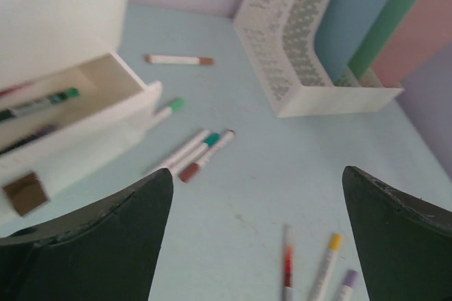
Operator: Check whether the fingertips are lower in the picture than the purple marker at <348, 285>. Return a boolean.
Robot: False
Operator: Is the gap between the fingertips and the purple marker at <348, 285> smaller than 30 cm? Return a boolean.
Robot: False
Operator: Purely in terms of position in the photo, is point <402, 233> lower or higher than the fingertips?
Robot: Lower
